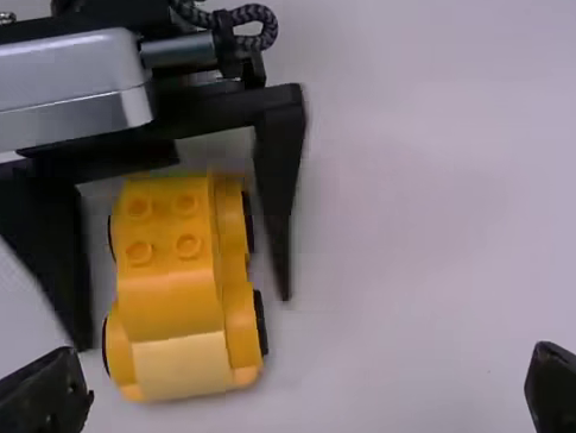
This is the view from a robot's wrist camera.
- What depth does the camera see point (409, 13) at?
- About 30.2 centimetres.
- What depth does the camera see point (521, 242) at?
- About 22.3 centimetres.
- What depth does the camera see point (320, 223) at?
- About 22.8 centimetres.
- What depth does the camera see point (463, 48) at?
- About 28.7 centimetres.
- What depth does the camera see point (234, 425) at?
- About 18.6 centimetres.
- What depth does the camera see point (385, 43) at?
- About 28.9 centimetres.
